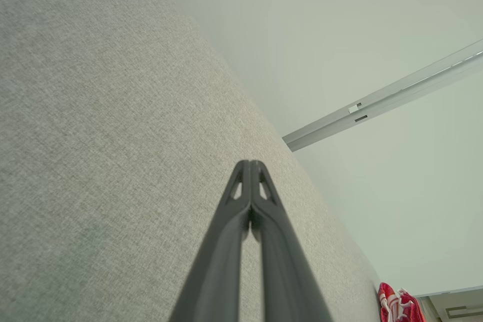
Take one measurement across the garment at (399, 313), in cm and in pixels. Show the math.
Physical size ≈ 7.5 cm
Endpoints: (380, 316), (421, 310)
Size in the image = √((421 - 380)² + (316 - 310)²) = 41 px
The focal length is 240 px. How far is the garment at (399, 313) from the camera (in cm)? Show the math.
Depth = focal length × physical size / size in the image = 240 × 7.5 / 41 = 43.9 cm
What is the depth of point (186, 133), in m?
0.23
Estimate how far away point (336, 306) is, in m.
0.33
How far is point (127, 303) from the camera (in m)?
0.14
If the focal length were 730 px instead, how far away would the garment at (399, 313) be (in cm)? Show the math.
Depth = focal length × physical size / size in the image = 730 × 7.5 / 41 = 133.5 cm
